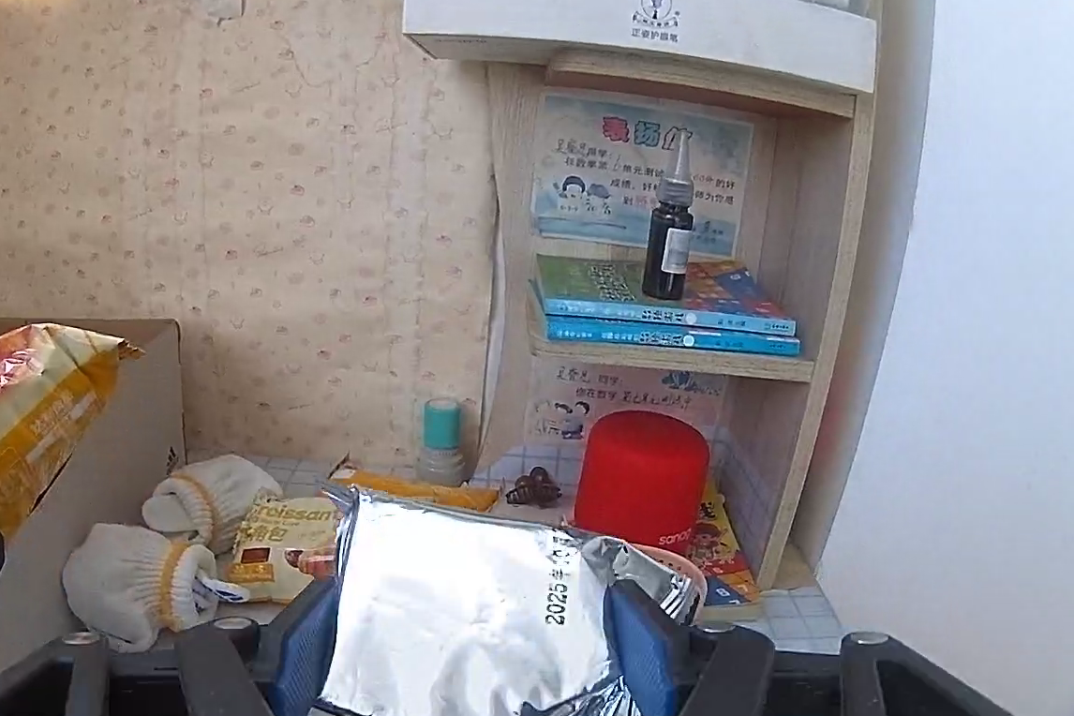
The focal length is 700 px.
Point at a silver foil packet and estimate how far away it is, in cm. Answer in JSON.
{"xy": [475, 659], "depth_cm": 12.3}
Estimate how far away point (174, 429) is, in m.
0.48
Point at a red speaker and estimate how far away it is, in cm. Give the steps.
Pixel: (647, 460)
Opposite edges: (583, 464), (702, 490)
Apparent span = sqrt((702 - 583)^2 + (490 - 464)^2) = 122 px
Actual span: about 7.4 cm
Depth = focal length * actual span / apparent span = 700 * 7.4 / 122 = 42.5 cm
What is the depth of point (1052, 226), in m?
0.24
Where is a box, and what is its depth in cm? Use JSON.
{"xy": [469, 7], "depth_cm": 27.7}
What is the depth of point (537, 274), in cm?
42.8
